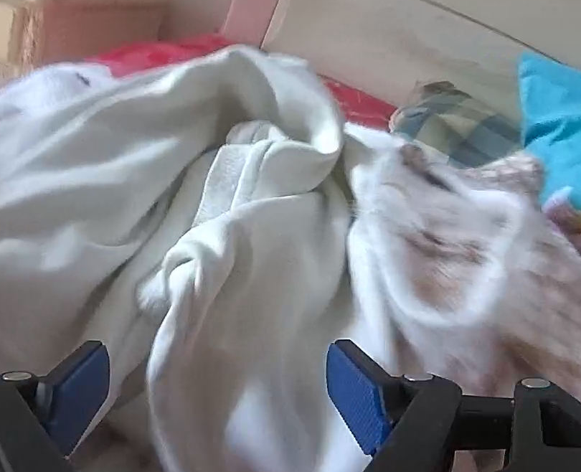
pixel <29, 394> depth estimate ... 8.2 centimeters
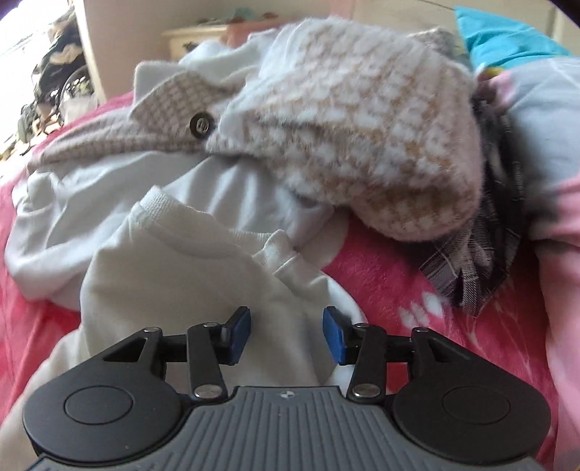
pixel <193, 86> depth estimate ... 23.4 centimeters
